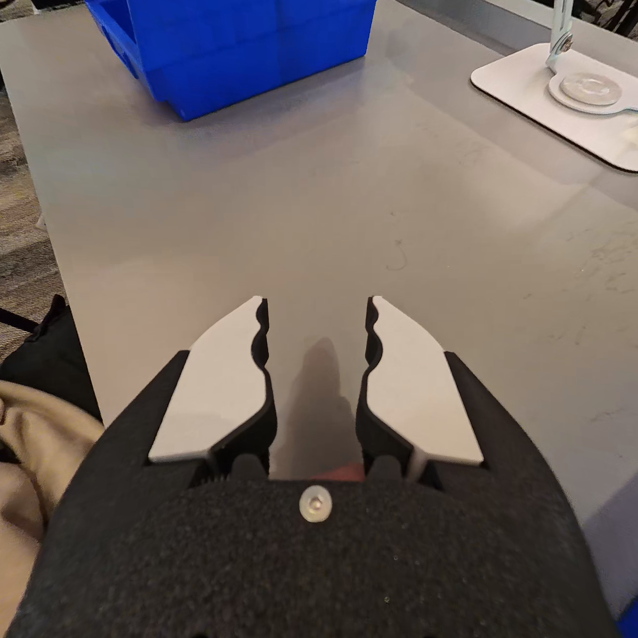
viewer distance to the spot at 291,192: 25 centimetres
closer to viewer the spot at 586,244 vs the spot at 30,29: the spot at 586,244
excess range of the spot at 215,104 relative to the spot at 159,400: 23 centimetres
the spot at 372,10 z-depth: 32 centimetres
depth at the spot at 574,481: 15 centimetres
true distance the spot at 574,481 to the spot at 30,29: 82 centimetres
